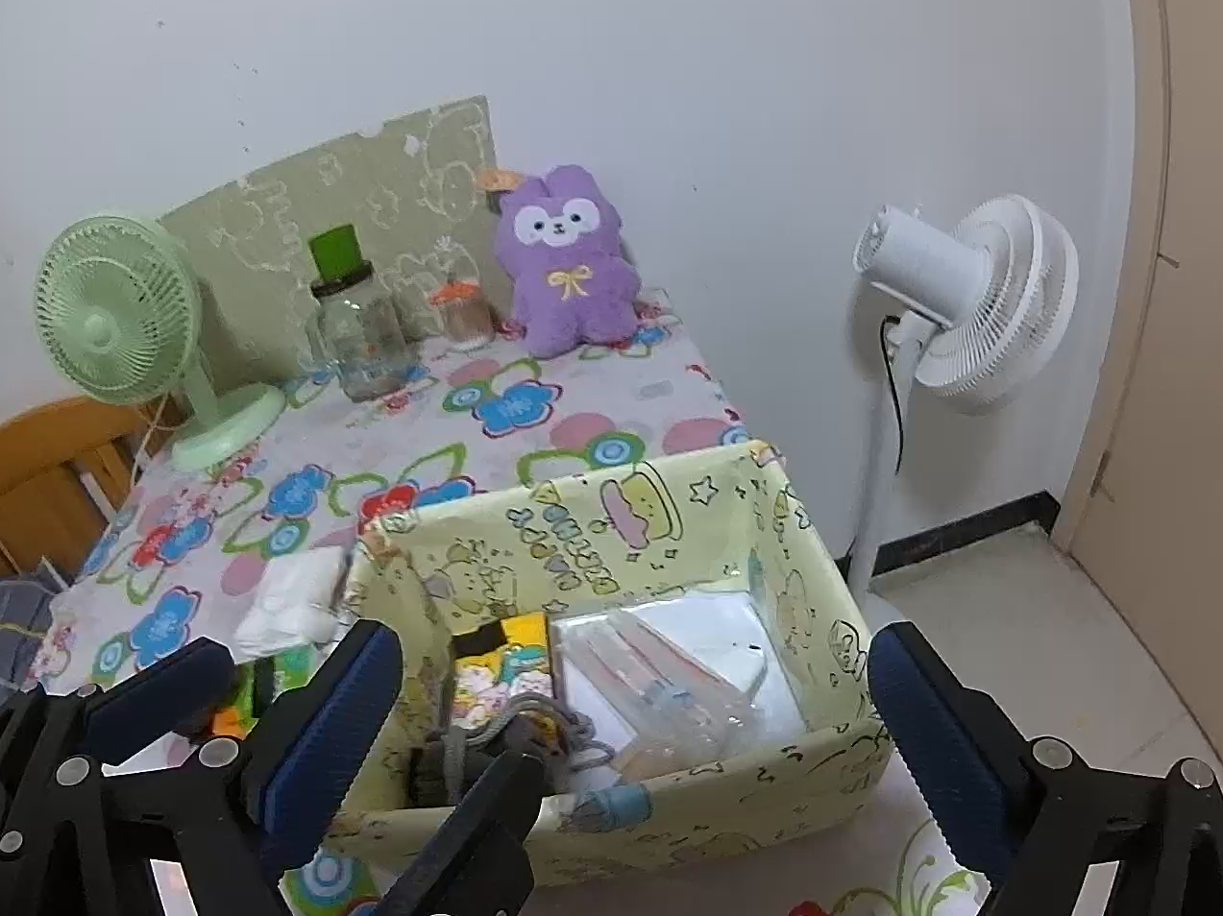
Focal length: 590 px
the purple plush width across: 12.9 centimeters
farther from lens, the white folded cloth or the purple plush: the purple plush
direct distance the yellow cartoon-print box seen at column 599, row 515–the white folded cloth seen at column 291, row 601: 22.3 centimeters
